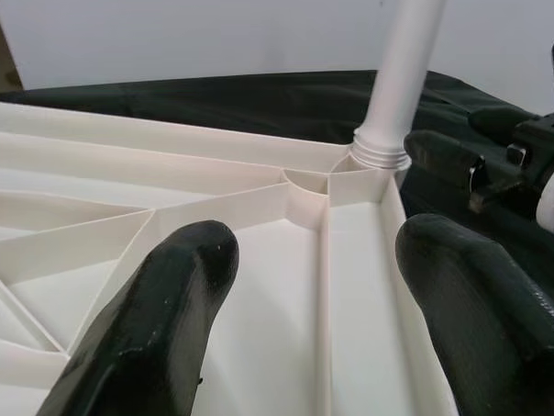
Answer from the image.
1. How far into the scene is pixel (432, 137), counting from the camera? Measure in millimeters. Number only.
247
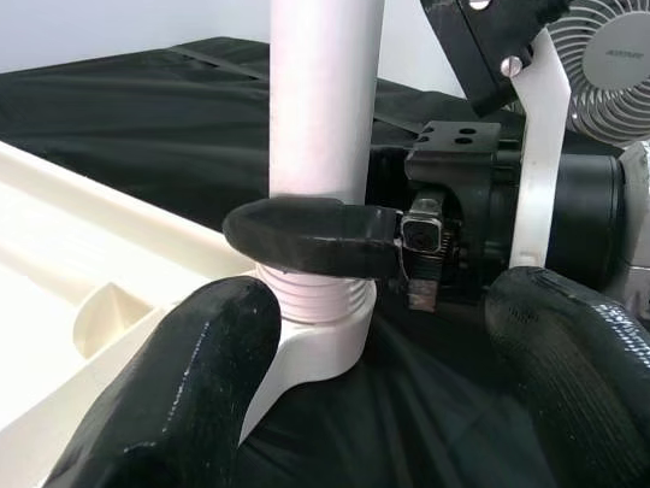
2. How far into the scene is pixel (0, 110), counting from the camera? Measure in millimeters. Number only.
473
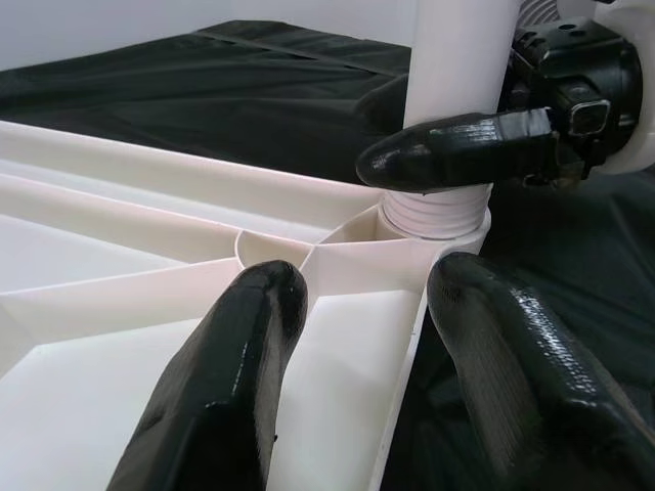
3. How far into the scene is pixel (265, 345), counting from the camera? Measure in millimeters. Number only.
67
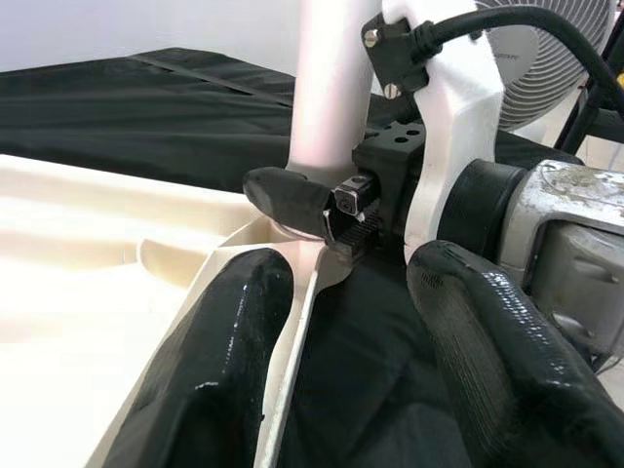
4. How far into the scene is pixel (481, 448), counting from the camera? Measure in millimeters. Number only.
65
